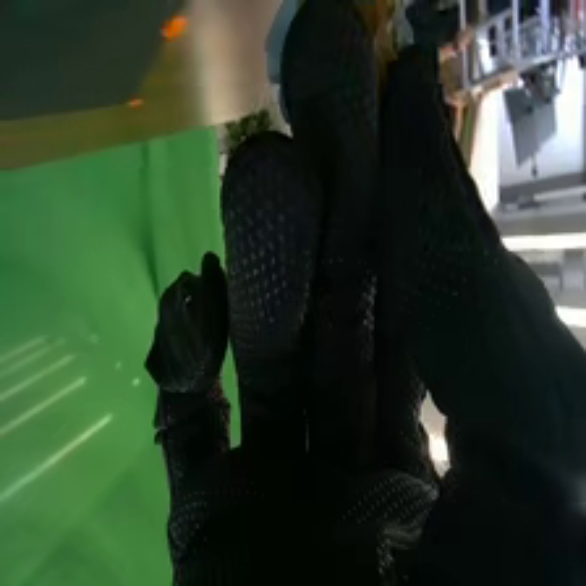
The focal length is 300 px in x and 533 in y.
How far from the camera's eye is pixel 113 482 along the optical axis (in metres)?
1.078

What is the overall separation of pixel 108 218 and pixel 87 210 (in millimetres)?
66

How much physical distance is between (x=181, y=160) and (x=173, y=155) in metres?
0.032

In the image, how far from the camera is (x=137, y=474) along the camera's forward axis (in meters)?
1.141

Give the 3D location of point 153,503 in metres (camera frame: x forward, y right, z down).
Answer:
(1.185, -0.577, 0.484)

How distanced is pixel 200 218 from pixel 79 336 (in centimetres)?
50.3

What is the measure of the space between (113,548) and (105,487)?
0.439ft

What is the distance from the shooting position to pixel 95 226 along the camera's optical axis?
1.038m

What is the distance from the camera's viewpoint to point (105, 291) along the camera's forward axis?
1.062m

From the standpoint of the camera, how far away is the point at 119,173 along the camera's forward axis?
1095 millimetres

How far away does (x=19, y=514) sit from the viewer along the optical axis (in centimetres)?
89.3

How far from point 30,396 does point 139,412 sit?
13.10 inches

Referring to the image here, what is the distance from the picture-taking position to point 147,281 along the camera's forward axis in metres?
1.175

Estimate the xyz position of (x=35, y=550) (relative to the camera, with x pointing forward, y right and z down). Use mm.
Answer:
(921, -816, 459)

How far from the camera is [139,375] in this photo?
114.8 cm

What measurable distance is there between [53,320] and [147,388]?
339 mm

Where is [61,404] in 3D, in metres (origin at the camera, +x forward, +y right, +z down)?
(0.964, -0.772, 0.211)

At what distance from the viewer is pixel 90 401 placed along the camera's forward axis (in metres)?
1.025
